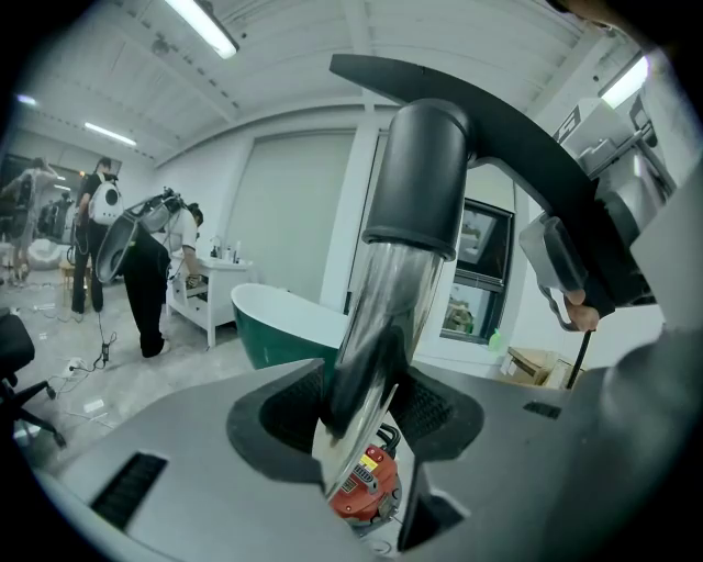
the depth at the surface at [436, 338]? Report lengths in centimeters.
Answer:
approx. 130.8 cm
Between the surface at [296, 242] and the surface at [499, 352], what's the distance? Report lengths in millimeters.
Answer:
approx. 2382 mm
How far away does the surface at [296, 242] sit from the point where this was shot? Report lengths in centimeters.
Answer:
approx. 170.4 cm
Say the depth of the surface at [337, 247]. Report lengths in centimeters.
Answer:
approx. 146.3 cm
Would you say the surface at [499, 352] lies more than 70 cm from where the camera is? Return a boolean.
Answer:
true
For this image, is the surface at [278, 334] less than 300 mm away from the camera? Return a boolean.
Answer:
false
